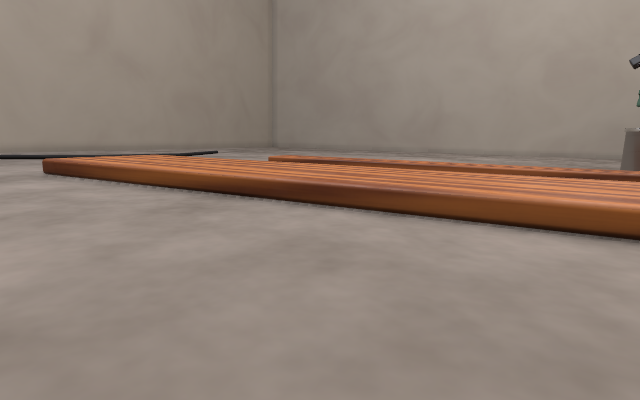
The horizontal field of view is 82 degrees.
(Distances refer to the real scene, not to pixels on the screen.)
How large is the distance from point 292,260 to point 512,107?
8.822 ft

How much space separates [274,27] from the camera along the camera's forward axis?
3.253m

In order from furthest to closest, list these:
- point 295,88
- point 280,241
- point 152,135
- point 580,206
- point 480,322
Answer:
point 295,88 > point 152,135 > point 580,206 > point 280,241 > point 480,322

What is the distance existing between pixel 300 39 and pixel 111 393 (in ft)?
10.999

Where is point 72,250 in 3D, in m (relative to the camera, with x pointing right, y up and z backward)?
(-0.198, -0.040, -0.294)

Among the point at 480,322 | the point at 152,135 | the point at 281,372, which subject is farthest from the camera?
the point at 152,135

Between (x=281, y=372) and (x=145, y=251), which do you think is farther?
(x=145, y=251)

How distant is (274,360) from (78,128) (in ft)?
7.061

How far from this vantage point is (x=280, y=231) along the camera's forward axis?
367 millimetres

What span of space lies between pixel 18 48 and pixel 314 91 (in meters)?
2.024

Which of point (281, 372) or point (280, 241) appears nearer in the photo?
point (281, 372)

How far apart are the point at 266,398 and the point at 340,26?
321.4 cm

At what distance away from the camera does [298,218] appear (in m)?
0.427

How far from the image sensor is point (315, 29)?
308.1 centimetres

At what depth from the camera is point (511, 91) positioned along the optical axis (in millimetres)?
2503

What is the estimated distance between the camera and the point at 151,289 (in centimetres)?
22.3

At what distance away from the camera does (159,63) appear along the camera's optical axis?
2268mm

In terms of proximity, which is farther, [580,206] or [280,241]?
[580,206]

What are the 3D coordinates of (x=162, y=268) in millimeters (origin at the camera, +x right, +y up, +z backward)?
(-111, -48, -259)

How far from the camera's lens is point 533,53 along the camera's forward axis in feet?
7.929

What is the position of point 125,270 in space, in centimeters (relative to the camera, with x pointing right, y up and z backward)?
(-13.4, -4.9, -25.3)

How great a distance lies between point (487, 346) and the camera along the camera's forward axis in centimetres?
16.9

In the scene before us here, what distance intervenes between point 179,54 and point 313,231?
2428 millimetres
